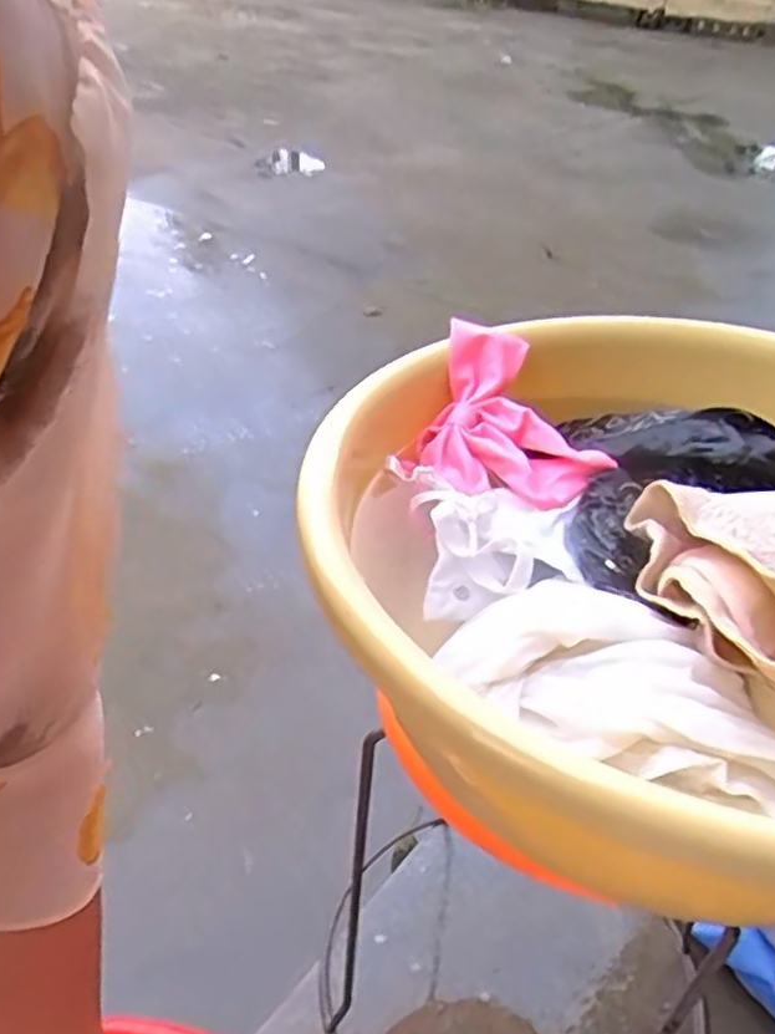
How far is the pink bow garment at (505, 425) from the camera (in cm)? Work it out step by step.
Opposite edges: (439, 413), (615, 467)
True span ≈ 10.2 cm
Span in pixels = √((615 - 439)² + (467 - 413)²) = 184 px
Focal length ≈ 800 px
Depth = focal length × true span / span in pixels = 800 × 10.2 / 184 = 44.3 cm
